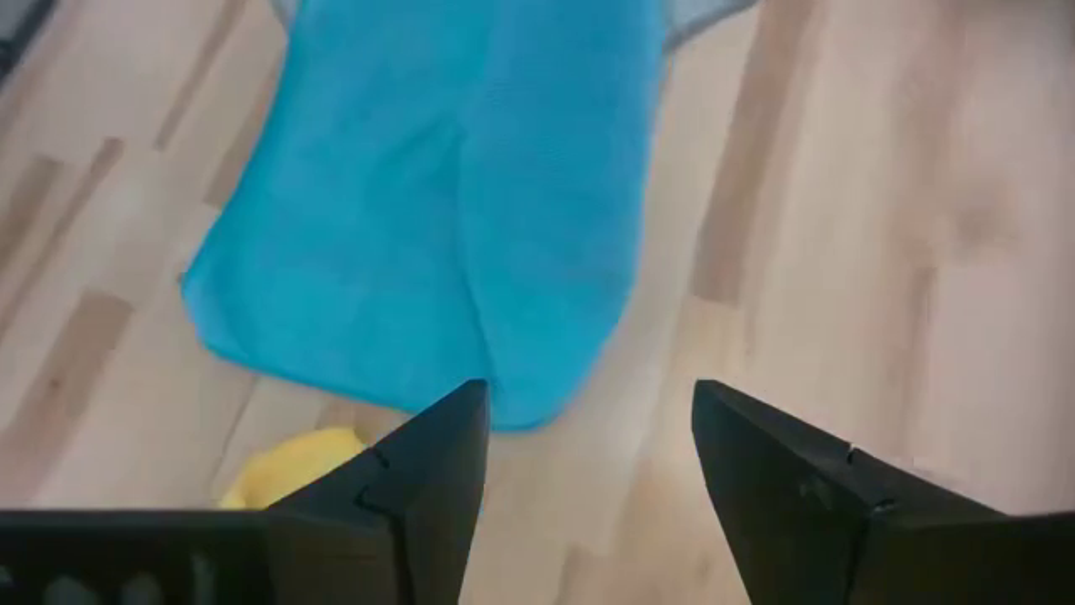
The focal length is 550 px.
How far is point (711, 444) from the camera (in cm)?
9.7
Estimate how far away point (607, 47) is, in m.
0.354
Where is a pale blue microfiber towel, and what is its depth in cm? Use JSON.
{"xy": [412, 268], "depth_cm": 32.0}
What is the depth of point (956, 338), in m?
0.294
